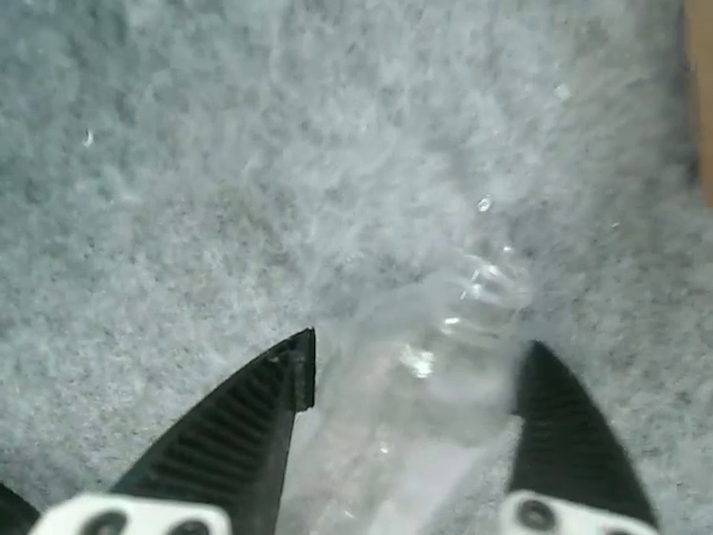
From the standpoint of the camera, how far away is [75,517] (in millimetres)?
70

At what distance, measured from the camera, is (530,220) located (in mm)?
126

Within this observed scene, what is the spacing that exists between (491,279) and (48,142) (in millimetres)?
113

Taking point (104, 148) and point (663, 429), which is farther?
point (663, 429)

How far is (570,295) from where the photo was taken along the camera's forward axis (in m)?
0.14

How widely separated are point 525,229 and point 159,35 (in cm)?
9.5

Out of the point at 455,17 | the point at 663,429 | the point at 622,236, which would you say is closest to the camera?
the point at 455,17

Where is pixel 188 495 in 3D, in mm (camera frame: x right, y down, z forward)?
(-29, 37, 82)

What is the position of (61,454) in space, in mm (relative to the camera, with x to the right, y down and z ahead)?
(-98, 60, 162)

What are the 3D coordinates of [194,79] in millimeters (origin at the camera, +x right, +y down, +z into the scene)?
(-38, -42, 111)

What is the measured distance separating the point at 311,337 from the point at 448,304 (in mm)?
39

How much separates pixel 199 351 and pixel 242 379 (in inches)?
1.48

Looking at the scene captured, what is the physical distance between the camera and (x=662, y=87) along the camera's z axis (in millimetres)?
112

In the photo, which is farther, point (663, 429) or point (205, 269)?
point (663, 429)

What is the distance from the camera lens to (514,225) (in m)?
0.13

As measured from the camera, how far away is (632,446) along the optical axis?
159mm

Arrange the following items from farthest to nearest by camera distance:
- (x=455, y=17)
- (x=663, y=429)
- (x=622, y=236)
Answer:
(x=663, y=429)
(x=622, y=236)
(x=455, y=17)

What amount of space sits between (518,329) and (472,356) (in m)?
0.01

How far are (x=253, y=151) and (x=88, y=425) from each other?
0.341 ft

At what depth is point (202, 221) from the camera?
12.6 cm

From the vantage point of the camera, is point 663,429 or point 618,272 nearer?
point 618,272

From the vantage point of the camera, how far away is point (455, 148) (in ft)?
0.39

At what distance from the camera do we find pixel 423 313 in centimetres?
13.9
